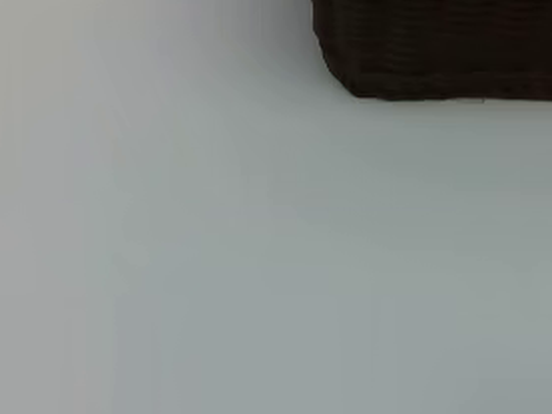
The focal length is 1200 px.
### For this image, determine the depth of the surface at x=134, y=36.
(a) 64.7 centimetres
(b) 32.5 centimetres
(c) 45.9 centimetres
(a) 64.7 centimetres

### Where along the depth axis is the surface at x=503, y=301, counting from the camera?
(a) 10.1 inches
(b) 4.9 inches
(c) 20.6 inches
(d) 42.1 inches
(c) 20.6 inches

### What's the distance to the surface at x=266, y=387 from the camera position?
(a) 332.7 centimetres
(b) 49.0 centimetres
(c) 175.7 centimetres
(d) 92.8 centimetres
(b) 49.0 centimetres

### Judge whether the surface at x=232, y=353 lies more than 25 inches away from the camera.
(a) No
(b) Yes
(a) No

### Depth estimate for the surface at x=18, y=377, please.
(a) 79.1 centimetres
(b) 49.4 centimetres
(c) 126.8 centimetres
(b) 49.4 centimetres

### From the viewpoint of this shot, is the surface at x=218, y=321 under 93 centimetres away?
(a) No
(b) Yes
(b) Yes

